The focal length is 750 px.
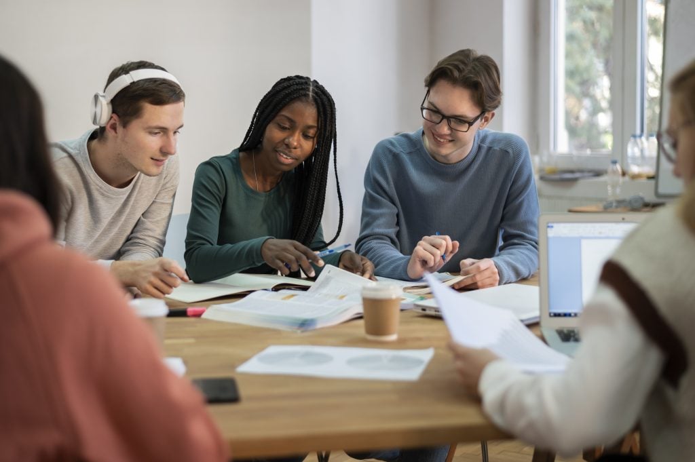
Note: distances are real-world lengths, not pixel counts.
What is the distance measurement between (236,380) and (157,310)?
0.17 m

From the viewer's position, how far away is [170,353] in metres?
1.27

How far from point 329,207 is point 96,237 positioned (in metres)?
1.66

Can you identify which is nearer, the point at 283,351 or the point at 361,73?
the point at 283,351

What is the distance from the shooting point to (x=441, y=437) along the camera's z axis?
0.94 m

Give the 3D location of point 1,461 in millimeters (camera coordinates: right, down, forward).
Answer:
(-333, 222, 718)

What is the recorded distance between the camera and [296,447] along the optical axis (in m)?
0.92

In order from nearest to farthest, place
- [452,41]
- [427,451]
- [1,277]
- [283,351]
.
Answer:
1. [1,277]
2. [283,351]
3. [427,451]
4. [452,41]

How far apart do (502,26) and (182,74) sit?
68.1 inches

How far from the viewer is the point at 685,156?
90 centimetres

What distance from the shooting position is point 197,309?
161cm

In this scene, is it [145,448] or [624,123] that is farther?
[624,123]

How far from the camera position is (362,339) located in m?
1.39

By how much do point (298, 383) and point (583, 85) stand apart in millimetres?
3398

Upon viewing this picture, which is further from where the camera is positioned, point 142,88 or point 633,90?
point 633,90

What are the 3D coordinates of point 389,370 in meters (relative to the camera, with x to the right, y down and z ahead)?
(0.07, 0.22, 1.18)

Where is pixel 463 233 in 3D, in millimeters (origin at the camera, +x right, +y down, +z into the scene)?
(367, 6, 2365)

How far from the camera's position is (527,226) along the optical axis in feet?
7.50

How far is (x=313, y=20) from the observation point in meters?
3.54

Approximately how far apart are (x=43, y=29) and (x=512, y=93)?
2.38 metres

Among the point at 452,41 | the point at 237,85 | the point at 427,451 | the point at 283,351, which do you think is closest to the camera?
the point at 283,351

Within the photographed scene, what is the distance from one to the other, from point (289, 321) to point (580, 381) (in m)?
0.75

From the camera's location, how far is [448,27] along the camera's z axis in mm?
4219
